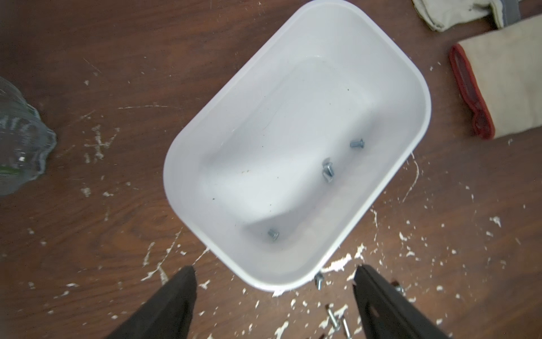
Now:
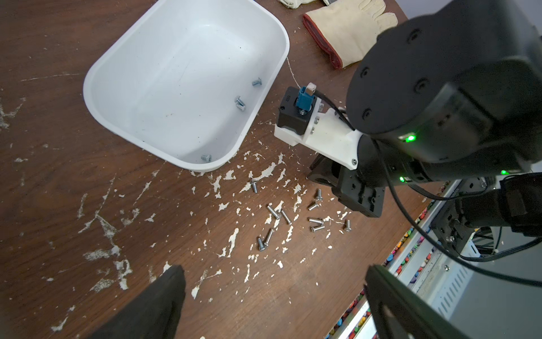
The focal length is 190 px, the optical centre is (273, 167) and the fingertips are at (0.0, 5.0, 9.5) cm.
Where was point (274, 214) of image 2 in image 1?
[332, 319]
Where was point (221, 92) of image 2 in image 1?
[308, 149]
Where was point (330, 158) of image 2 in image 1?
out of view
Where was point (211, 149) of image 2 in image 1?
[280, 224]
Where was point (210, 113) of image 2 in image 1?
[290, 175]
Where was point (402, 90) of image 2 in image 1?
out of view
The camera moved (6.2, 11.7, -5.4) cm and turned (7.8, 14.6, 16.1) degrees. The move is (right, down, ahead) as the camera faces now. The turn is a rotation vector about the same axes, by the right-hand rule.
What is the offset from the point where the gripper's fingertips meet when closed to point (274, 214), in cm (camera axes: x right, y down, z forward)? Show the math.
Same point in image 1: (332, 319)
Lens distortion: small
Without the rotation = (332, 319) rotated by (-7.8, -14.6, -16.1) degrees = (331, 334)
Parallax in y = 334 - 214 = 120 px
Pixels from centre = 334 - 167 = 167 px
Depth = (focal length · move down - pixels from centre · move ahead) / parallax = (190 · 11.7 - 167 · (-5.4)) / 120 = (2223 - (-901.8)) / 120 = 3124.8 / 120 = 26.0 cm
Right of the camera ≈ 0.2 cm
Down from the camera ≈ 6.1 cm
From the fingertips = (right, down, depth) - fingertips = (0.2, 6.1, 26.0) - (0.0, 5.0, 9.5) = (0.2, 1.1, 16.5) cm
If I closed now, would that point be between the fingertips? no
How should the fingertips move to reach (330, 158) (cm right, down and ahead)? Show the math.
Same point in image 1: out of view, so can't triangulate
Estimated depth ≈ 17.9 cm
Right of the camera = (x - centre x) · depth / focal length = (330 - 273) · 17.9 / 190 = 5.4 cm
Down from the camera = (y - centre y) · depth / focal length = (158 - 167) · 17.9 / 190 = -0.8 cm
From the fingertips = (right, down, depth) - fingertips = (5.4, -0.8, 17.9) - (0.0, 5.0, 9.5) = (5.4, -5.8, 8.4) cm
If I closed now, would that point be between the fingertips? no
